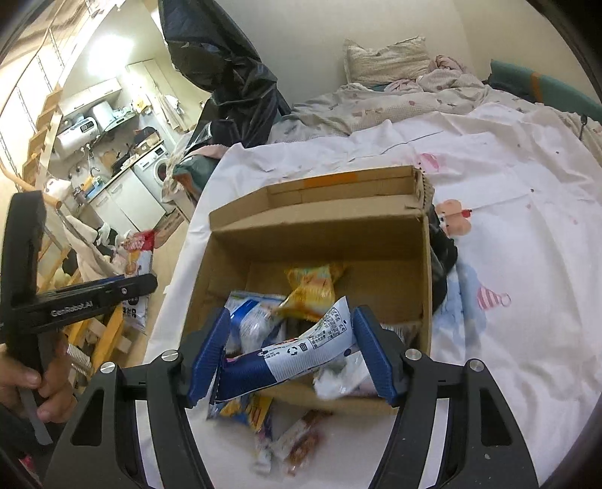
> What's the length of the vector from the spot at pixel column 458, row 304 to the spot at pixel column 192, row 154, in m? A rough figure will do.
around 0.69 meters
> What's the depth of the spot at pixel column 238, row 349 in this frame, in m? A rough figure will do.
around 0.27 meters
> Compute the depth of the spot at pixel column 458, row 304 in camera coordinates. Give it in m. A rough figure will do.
around 0.24 meters
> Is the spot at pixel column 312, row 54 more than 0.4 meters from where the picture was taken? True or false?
true
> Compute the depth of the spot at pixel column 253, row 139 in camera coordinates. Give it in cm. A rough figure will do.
around 72 centimeters
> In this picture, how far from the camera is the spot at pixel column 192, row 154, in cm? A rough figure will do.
around 58 centimeters
